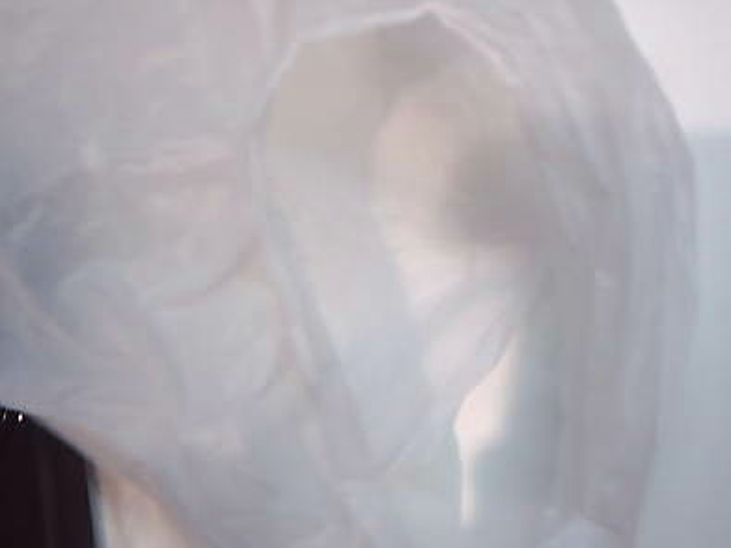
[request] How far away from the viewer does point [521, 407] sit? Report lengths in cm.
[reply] 20.8 centimeters.
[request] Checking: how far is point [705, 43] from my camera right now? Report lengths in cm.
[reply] 20.6 centimeters.
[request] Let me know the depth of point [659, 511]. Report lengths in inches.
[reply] 7.8 inches.
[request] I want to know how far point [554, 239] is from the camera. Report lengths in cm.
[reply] 20.9 centimeters.
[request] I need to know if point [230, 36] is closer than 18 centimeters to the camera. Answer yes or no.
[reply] No.
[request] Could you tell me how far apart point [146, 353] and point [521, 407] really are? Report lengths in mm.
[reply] 98 millimeters.
